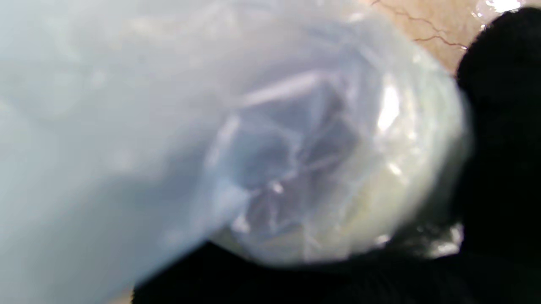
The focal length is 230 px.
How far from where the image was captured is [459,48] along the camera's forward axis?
166mm

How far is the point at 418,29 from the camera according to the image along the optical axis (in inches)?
5.74

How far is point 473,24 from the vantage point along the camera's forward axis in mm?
165

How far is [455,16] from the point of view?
6.15 inches

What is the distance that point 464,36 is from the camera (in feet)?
0.54
